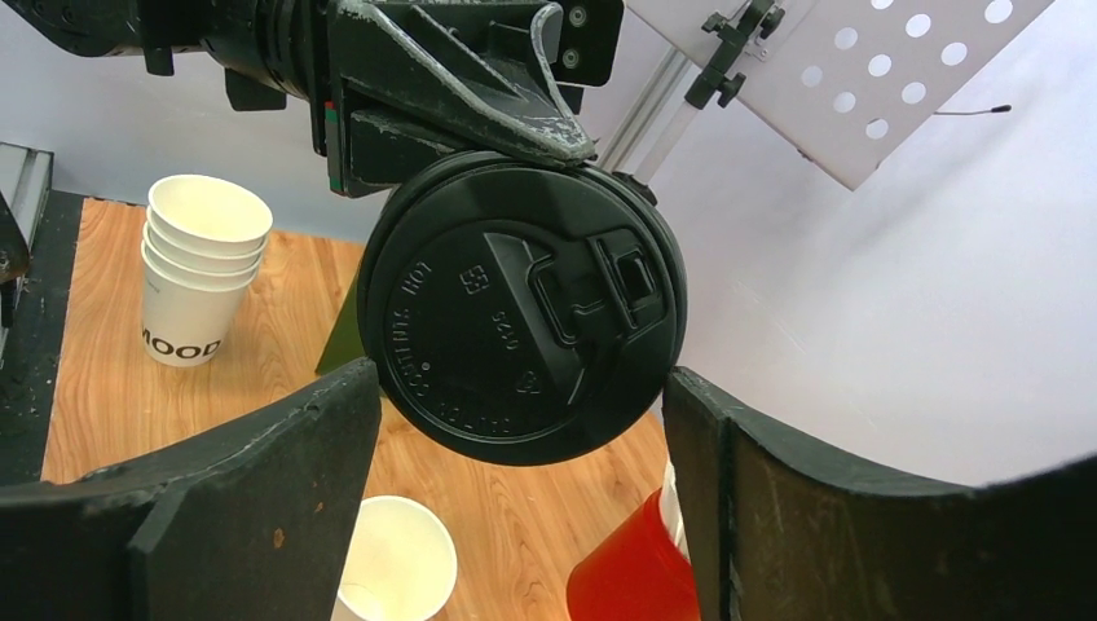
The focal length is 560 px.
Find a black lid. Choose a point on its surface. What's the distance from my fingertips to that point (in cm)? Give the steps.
Where the fingertips would meet: at (520, 374), depth ~ 14.9 cm
Black lid: at (523, 281), depth ~ 13.7 cm
Ahead = object depth - fingertip depth = 13.7 - 14.9 = -1.2 cm
Right of the fingertips ~ 0.1 cm
Down from the fingertips ~ -2.4 cm
Total distance = sqrt(ahead**2 + right**2 + down**2) = sqrt((-1.2)**2 + 0.1**2 + (-2.4)**2) = 2.7 cm
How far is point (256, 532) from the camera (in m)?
0.086
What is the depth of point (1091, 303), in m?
0.499
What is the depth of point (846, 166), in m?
0.585
